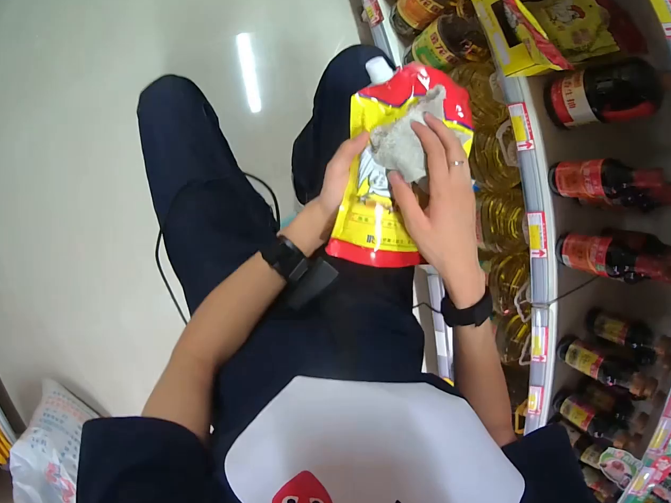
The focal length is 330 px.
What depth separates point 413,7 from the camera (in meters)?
0.683

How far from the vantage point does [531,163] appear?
1.677 ft

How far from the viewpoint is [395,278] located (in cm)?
47.1

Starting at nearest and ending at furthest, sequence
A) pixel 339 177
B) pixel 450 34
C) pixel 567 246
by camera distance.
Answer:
1. pixel 339 177
2. pixel 567 246
3. pixel 450 34

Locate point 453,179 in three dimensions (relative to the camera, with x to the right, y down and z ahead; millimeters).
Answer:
(118, -72, 306)

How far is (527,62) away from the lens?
0.391 meters

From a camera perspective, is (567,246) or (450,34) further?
(450,34)

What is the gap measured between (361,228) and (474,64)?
1.973 feet

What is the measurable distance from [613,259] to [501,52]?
40.2cm

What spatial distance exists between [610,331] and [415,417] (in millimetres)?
569

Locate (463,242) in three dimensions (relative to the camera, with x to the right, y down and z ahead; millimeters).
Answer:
(129, -9, 313)

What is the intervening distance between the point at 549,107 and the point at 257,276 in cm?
60.4

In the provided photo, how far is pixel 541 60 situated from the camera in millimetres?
347

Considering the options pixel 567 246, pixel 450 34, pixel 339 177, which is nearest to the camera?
pixel 339 177

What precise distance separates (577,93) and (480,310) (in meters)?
0.457

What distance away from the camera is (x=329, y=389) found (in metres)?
0.281

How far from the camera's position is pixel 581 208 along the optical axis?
1.855 ft

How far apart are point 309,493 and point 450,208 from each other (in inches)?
10.77

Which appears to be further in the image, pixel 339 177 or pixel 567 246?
pixel 567 246

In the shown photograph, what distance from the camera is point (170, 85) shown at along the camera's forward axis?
1.357 feet

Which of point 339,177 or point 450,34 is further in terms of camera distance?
point 450,34

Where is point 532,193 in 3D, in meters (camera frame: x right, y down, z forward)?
(0.367, -0.109, 0.523)

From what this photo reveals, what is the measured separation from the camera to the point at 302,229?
379mm
